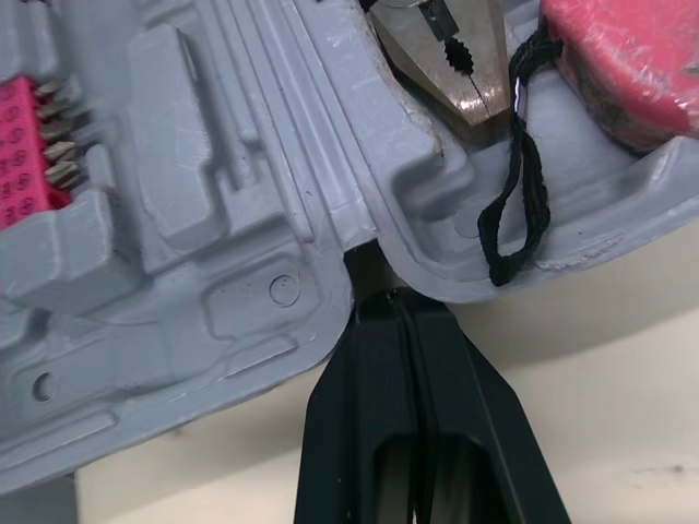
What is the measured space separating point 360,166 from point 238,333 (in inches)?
1.88

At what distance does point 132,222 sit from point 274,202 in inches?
1.68

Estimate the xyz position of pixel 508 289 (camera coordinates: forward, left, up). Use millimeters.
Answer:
(76, -28, -5)

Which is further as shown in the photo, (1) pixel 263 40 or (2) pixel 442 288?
(1) pixel 263 40

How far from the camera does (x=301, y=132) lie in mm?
93

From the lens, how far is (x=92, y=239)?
10.4 cm

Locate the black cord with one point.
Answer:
(514,186)

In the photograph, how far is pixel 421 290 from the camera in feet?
0.261

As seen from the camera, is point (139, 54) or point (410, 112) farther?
point (139, 54)

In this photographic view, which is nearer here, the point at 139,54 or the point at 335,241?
the point at 335,241

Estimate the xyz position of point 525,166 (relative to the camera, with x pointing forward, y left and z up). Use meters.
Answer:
(0.086, -0.035, 0.019)

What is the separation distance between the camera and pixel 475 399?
6.1 centimetres

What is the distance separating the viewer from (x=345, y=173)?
0.289ft

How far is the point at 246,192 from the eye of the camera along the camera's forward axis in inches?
4.03

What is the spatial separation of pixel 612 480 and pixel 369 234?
0.070 m

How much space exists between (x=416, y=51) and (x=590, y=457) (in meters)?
0.094

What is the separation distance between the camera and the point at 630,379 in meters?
0.089

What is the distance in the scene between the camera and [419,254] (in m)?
0.083
